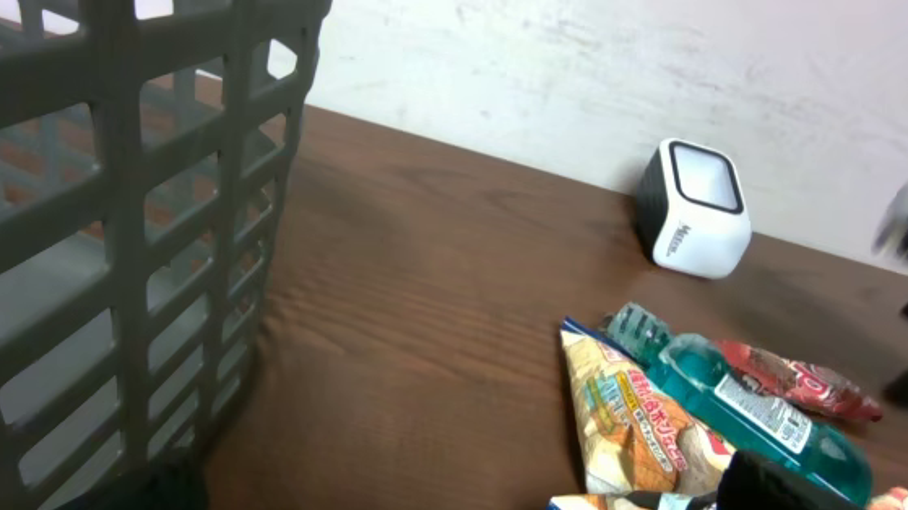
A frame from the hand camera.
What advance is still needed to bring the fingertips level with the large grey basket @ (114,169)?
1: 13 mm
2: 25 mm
2
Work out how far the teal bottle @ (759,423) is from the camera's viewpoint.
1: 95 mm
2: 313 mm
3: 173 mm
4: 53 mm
2
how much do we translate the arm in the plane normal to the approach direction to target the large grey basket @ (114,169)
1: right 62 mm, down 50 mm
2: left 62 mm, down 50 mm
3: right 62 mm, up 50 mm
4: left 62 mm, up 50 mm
4
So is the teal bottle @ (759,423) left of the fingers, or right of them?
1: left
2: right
2
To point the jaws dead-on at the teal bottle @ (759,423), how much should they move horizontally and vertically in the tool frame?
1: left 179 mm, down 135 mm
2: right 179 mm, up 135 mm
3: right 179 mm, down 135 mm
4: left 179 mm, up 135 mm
3
